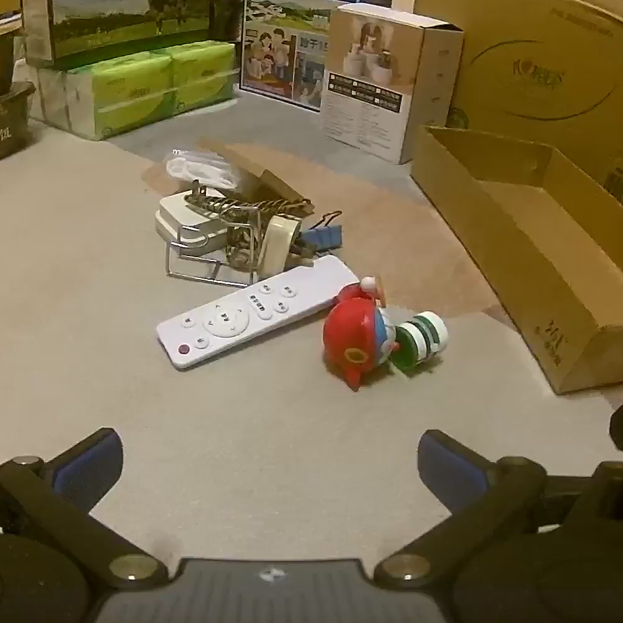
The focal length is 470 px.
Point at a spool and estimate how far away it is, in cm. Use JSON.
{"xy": [420, 337], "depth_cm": 28.4}
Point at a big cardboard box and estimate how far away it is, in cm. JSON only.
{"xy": [597, 298], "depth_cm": 37.6}
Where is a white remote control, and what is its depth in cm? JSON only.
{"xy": [243, 314], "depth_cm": 30.7}
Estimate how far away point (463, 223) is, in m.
0.408
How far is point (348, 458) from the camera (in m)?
0.250
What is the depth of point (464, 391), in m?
0.289
